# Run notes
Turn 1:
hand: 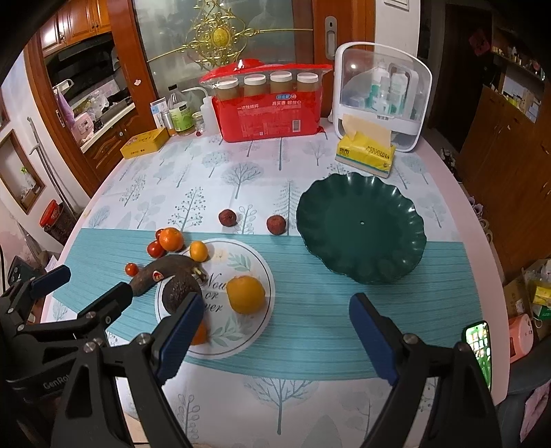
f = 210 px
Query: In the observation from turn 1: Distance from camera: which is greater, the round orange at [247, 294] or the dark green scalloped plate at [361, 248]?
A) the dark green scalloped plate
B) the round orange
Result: A)
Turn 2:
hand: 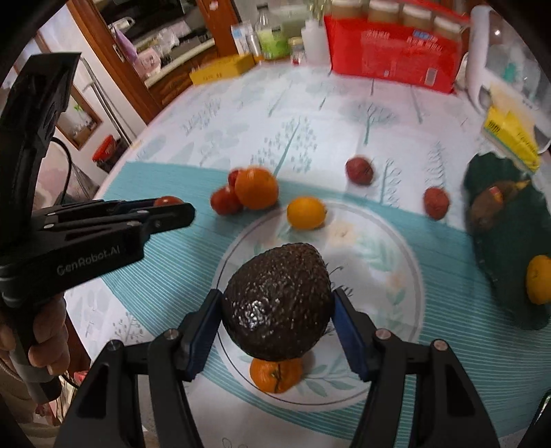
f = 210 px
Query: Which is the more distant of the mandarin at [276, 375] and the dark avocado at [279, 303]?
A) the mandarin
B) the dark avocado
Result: A)
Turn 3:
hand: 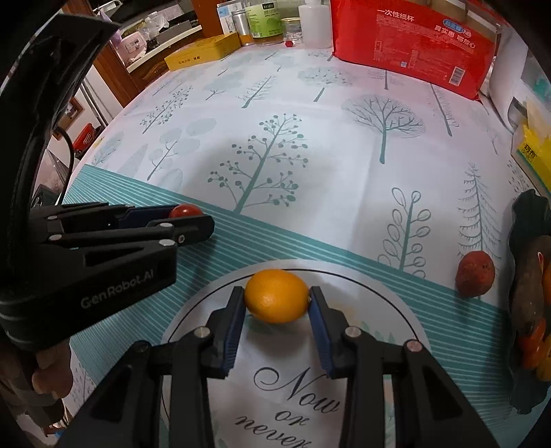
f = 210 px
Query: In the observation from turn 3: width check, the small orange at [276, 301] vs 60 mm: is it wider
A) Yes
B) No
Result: B)
